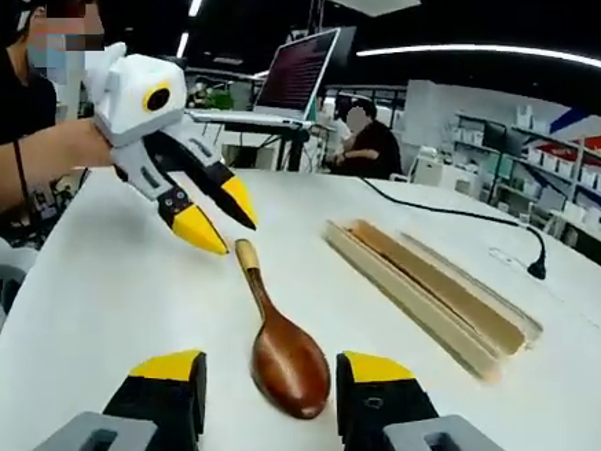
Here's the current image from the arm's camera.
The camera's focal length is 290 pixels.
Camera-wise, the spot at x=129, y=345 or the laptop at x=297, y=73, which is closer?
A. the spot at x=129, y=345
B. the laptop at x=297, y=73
A
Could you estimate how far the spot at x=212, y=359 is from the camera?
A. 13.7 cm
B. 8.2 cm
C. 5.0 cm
A
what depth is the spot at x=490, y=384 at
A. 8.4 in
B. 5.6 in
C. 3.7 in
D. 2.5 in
B
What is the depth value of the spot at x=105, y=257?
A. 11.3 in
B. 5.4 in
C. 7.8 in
C
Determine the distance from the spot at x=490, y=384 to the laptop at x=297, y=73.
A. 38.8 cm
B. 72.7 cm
B
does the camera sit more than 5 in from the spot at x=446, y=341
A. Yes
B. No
A
